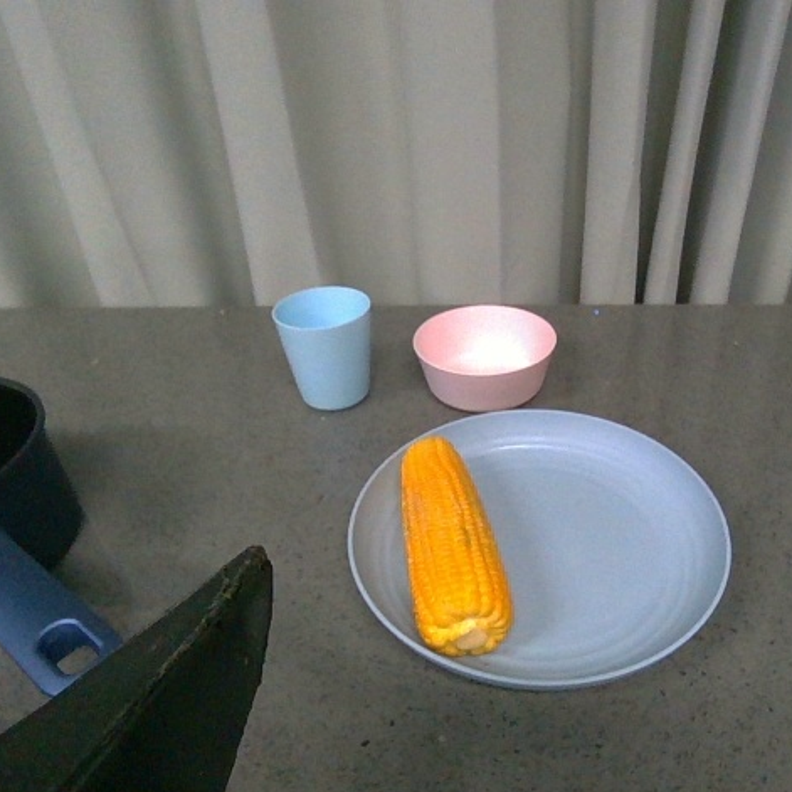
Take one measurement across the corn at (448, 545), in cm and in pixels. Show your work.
Real size ≈ 4.8 cm
Edges: (407, 554), (493, 537)
Size in pixels = sqrt((493 - 407)^2 + (554 - 537)^2) = 88 px
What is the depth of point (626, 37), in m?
0.56
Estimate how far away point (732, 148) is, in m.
0.61
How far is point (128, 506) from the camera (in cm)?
45.6
